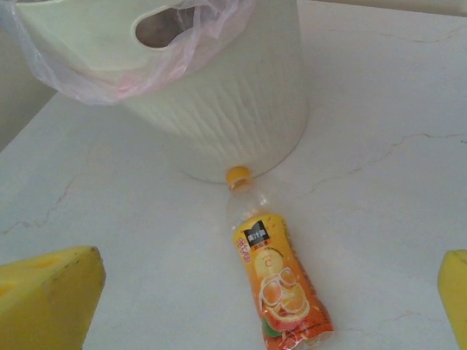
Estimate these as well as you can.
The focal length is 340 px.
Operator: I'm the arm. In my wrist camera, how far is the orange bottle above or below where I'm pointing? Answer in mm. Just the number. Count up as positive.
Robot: -198
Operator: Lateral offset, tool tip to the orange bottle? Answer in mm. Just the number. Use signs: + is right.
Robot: 24
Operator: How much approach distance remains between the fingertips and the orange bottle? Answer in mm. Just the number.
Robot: 127
